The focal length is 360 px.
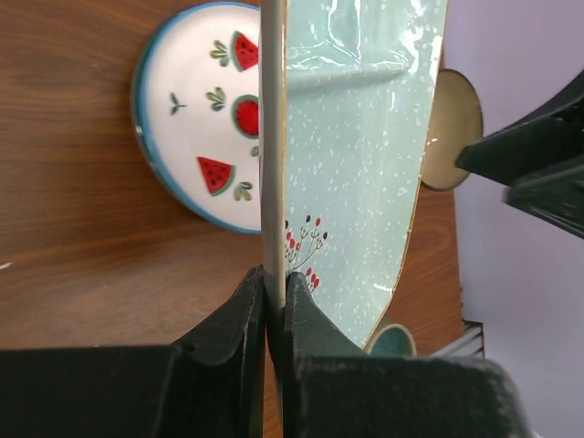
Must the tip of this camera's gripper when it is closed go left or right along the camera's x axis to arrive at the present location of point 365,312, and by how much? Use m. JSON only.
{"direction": "right", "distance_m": 0.048}

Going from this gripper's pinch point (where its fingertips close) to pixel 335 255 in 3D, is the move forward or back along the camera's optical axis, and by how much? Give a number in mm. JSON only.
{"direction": "forward", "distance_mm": 39}

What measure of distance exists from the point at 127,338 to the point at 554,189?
31.8 centimetres

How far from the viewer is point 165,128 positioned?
27.7 centimetres

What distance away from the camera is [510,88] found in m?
0.62

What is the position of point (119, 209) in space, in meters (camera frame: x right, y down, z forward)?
(-0.149, -0.010, 0.294)

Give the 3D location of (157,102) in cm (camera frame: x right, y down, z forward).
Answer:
(-10.9, -9.2, 27.3)

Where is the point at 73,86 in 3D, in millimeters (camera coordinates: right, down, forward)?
(-176, -106, 276)

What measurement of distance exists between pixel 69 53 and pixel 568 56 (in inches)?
26.80

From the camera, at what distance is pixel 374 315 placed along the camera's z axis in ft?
0.70

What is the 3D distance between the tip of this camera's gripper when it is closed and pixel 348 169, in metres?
0.07

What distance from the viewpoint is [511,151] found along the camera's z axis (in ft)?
0.74

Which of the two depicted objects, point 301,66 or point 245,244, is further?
point 245,244

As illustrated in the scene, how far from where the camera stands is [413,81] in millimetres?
179

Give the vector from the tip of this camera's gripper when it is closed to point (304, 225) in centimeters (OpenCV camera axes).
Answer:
(1.1, -2.3, 1.3)

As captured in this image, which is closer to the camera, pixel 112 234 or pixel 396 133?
pixel 396 133

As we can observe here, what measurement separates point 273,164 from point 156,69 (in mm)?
227

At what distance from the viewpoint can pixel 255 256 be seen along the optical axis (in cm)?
37.6

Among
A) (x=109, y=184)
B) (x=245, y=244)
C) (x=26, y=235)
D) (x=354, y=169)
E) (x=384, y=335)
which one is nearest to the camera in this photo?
(x=354, y=169)

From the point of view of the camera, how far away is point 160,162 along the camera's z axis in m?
0.27

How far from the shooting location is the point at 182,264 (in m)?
0.33

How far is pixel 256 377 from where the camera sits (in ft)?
0.35

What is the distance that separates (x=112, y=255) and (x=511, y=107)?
667mm

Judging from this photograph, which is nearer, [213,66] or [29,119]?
[29,119]

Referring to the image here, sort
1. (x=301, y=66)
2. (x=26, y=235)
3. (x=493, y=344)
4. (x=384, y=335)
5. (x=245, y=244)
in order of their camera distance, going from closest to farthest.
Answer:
(x=301, y=66)
(x=26, y=235)
(x=245, y=244)
(x=384, y=335)
(x=493, y=344)

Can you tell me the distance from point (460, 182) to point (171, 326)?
34.3cm
